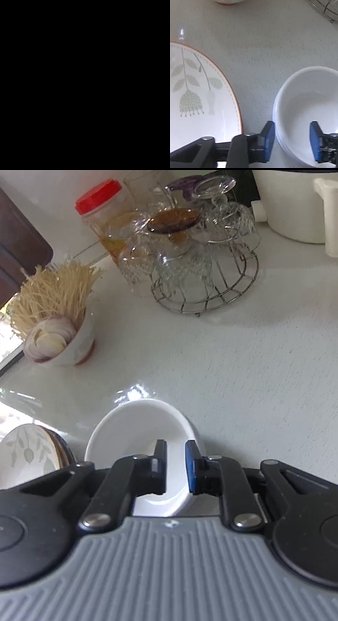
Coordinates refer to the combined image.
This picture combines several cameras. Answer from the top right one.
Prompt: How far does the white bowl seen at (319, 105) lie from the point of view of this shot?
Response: 8.9 inches

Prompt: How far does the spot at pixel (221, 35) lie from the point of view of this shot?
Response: 11.0 inches

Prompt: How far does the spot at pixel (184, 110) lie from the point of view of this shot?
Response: 8.5 inches

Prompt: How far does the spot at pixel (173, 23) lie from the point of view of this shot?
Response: 10.7 inches

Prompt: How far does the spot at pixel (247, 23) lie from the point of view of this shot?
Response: 11.6 inches

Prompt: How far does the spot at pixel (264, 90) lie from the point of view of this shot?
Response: 10.3 inches

